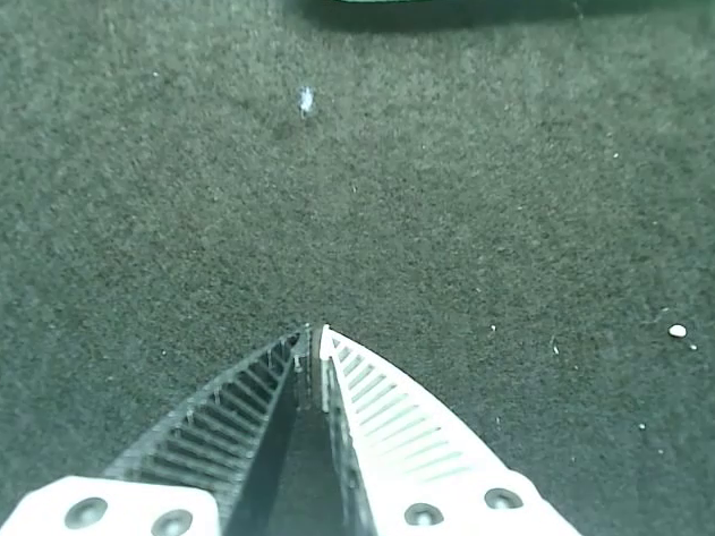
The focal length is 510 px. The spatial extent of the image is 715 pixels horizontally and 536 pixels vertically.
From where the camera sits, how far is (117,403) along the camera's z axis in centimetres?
13.1

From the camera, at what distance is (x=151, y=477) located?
79 millimetres

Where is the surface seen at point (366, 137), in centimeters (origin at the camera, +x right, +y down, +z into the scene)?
(0.2, -3.4, 13.5)

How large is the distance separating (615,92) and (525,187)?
0.034 meters

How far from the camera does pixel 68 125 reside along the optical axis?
0.447 ft

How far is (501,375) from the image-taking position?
129 mm

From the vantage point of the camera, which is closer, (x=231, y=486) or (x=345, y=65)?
(x=231, y=486)

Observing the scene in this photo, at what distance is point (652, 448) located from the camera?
0.423 ft

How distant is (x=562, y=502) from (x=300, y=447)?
0.215 feet

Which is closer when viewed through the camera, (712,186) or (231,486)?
(231,486)

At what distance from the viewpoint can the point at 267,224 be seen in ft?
0.443

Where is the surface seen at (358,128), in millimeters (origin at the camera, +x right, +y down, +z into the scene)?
(0, -37, 135)

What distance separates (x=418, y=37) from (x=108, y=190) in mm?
91

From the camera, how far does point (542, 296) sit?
130mm

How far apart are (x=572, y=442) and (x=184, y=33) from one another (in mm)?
145

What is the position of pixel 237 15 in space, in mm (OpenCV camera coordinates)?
(-32, -67, 136)

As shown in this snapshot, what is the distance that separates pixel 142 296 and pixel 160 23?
2.86 inches

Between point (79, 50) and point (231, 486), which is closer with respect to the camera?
point (231, 486)

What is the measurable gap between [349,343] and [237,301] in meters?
0.036

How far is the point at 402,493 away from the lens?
76 millimetres

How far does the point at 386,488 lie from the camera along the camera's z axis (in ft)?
0.256
